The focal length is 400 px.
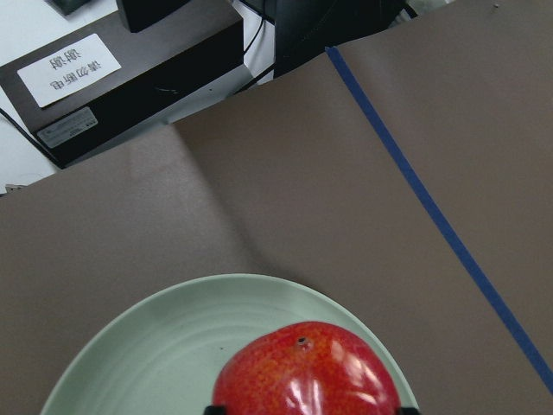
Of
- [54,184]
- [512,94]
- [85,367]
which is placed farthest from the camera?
[512,94]

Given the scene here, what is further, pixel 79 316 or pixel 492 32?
pixel 492 32

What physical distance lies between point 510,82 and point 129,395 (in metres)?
0.400

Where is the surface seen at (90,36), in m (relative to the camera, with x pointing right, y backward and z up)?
(-0.180, -0.384, 0.164)

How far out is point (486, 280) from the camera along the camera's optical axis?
30.1 cm

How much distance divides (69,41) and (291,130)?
9.33 inches

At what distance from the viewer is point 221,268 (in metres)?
0.287

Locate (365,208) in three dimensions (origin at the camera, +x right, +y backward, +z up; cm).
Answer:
(7.0, -31.1, -0.2)

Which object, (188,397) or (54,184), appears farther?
(54,184)

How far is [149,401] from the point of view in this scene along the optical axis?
0.819 feet

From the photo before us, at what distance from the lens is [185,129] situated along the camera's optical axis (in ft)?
1.056

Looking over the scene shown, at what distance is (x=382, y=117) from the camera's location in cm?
34.0

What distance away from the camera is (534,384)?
28.0 cm

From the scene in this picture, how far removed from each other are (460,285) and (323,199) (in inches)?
4.76

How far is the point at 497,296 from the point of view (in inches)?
11.72

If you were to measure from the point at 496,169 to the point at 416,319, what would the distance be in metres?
0.147

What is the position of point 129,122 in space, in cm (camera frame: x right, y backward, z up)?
(-15.3, -41.4, 8.7)

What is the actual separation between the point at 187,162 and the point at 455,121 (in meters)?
0.231

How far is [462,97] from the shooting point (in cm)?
35.4

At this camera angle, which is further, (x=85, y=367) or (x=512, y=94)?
(x=512, y=94)

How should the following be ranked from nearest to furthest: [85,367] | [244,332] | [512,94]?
[85,367], [244,332], [512,94]

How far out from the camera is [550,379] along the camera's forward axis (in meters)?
0.282

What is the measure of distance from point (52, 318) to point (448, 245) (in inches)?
11.41
